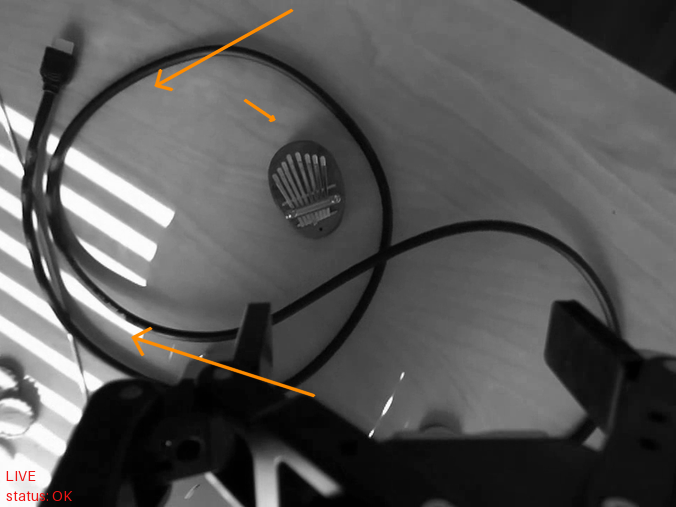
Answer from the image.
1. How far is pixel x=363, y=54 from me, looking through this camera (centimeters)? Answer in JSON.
{"answer_cm": 37.4}
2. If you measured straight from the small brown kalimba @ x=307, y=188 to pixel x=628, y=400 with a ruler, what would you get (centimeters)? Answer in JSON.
{"answer_cm": 28.3}
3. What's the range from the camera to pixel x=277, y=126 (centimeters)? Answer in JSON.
{"answer_cm": 37.7}
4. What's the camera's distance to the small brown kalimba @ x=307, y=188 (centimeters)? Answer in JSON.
{"answer_cm": 36.1}
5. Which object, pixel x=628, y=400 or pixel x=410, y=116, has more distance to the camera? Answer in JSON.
{"answer": "pixel x=410, y=116"}
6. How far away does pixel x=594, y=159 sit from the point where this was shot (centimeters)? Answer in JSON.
{"answer_cm": 37.0}
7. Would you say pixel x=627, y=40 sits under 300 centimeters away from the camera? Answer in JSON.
{"answer": true}
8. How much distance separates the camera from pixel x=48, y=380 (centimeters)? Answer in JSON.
{"answer_cm": 38.9}
